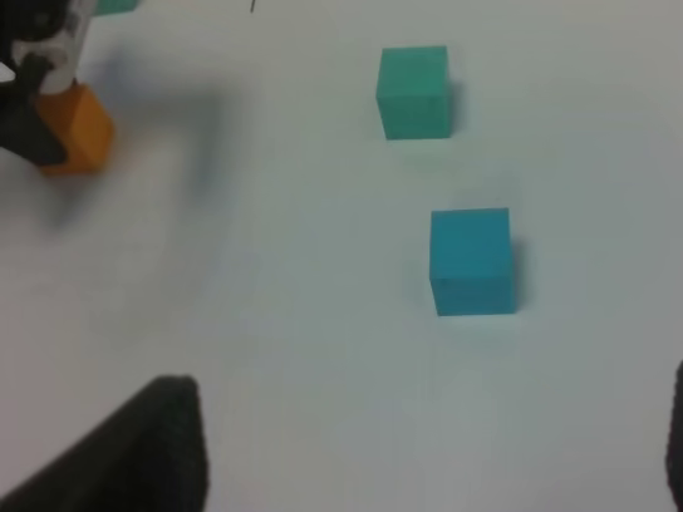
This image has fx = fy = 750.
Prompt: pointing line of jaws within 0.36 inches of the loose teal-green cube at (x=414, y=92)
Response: no

